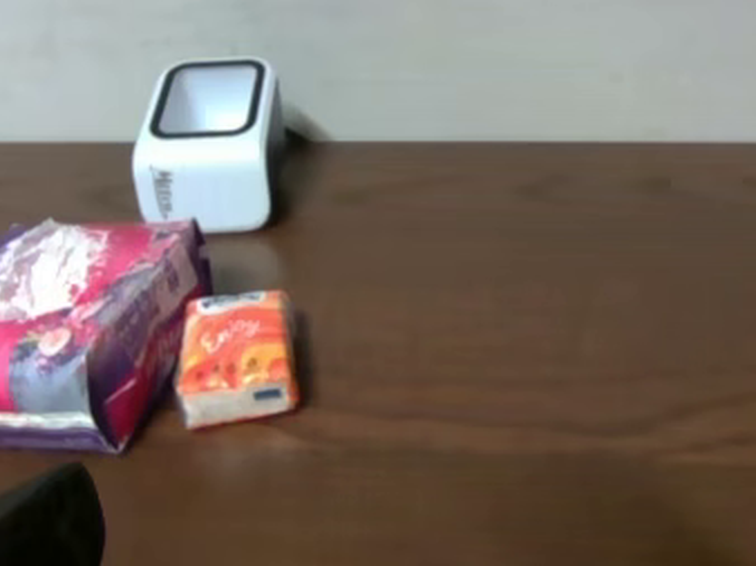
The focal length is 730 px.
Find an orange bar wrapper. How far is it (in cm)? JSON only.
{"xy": [235, 381], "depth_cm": 32.3}
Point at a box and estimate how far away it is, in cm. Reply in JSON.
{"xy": [21, 361], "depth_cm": 29.8}
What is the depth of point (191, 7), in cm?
57.0
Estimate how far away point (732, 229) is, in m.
0.475
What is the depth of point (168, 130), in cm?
48.1
